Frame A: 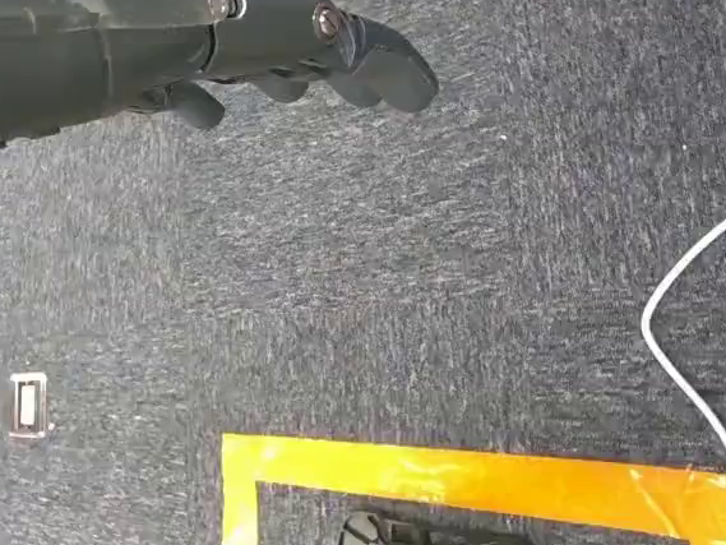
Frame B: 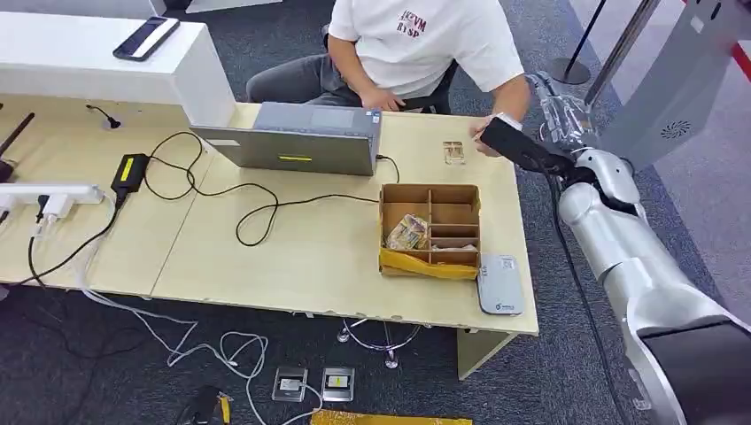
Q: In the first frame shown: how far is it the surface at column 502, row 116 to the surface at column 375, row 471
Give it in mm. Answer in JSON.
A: {"estimate_mm": 402}
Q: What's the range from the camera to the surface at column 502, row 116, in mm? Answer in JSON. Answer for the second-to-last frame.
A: {"estimate_mm": 586}
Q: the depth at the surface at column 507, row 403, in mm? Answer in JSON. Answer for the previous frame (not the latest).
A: {"estimate_mm": 552}
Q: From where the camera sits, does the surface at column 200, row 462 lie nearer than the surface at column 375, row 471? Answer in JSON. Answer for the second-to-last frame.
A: {"estimate": false}
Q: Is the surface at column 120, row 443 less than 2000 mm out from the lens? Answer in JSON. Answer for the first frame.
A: {"estimate": true}
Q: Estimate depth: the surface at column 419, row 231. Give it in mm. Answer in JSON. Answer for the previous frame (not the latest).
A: {"estimate_mm": 610}
